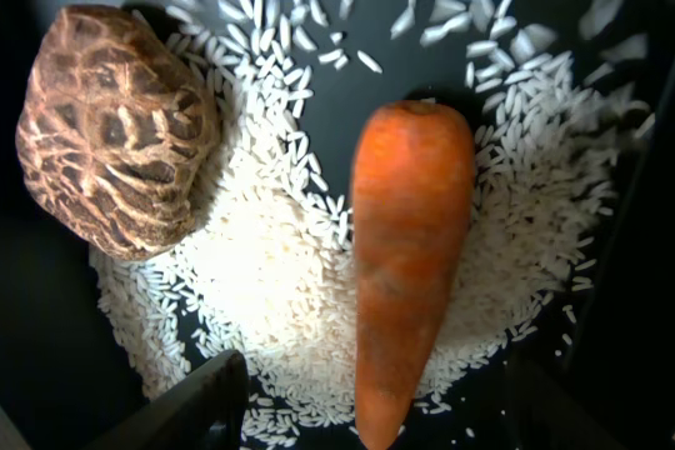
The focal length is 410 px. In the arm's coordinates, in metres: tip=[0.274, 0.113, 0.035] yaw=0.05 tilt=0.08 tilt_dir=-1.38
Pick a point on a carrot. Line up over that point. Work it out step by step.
Carrot: at (405, 250)
Going straight down, the gripper lands at: (374, 314)
Gap right in the image ≈ 0.007 m
Gap up in the image ≈ 0.023 m
Image right, in the arm's axes = (cos(yaw), sin(yaw)) = (cos(0.05), sin(0.05)) = (0.999, 0.050)
Image up, in the arm's axes = (-sin(yaw), cos(yaw)) = (-0.050, 0.999)
Move = gap right * image right + gap up * image up = 0.007 * (0.999, 0.050) + 0.023 * (-0.050, 0.999) = (0.006, 0.023) m
Target = tip + move = (0.274, 0.113) + (0.006, 0.023) = (0.280, 0.136) m
Distance to move = sqrt(0.006^2 + 0.023^2) = 0.024 m
Already lined up (within 0.02 m)? 0.024 >= 0.02, so no
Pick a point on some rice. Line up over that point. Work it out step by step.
Rice: at (275, 275)
Going straight down, the gripper lands at: (374, 314)
Gap right in the image ≈ -0.033 m
Gap up in the image ≈ -0.006 m, ignoring height (the point only appears above the landing spot because of the viewpoint)
Image right, in the arm's axes = (cos(yaw), sin(yaw)) = (cos(0.05), sin(0.05)) = (0.999, 0.050)
Image up, in the arm's axes = (-sin(yaw), cos(yaw)) = (-0.050, 0.999)
Move = gap right * image right + gap up * image up = -0.033 * (0.999, 0.050) + (-0.006) * (-0.050, 0.999) = (-0.033, -0.008) m
Target = tip + move = (0.274, 0.113) + (-0.033, -0.008) = (0.241, 0.105) m
Distance to move = sqrt((-0.033)^2 + (-0.008)^2) = 0.034 m
Already lined up (within 0.02 m)? 0.034 >= 0.02, so no
